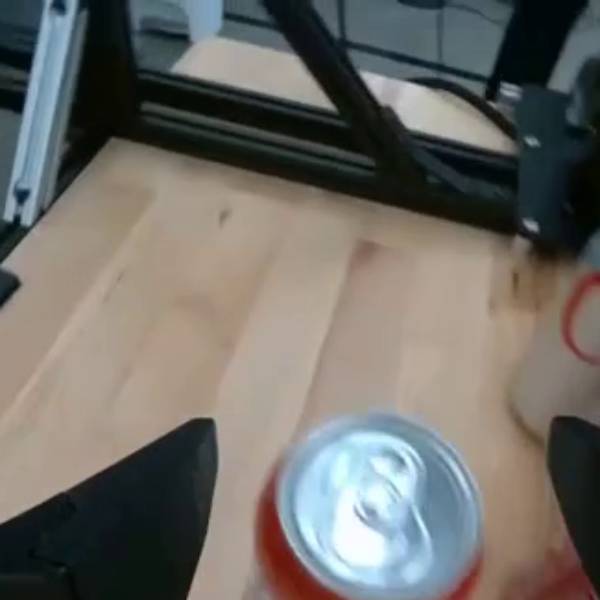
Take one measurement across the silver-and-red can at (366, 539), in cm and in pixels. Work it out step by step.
Actual size ≈ 5.7 cm
Edges: (257, 539), (480, 539)
Size in pixels = 480 − 257 = 223 px
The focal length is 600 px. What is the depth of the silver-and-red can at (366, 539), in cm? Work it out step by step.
Distance = focal length × actual size ÷ size in pixels = 600 × 5.7 ÷ 223 = 15.3 cm
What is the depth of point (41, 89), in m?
0.368
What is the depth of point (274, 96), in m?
0.459
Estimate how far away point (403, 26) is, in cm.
256.8
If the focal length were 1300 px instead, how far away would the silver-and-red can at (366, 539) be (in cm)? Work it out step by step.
Distance = focal length × actual size ÷ size in pixels = 1300 × 5.7 ÷ 223 = 33.2 cm
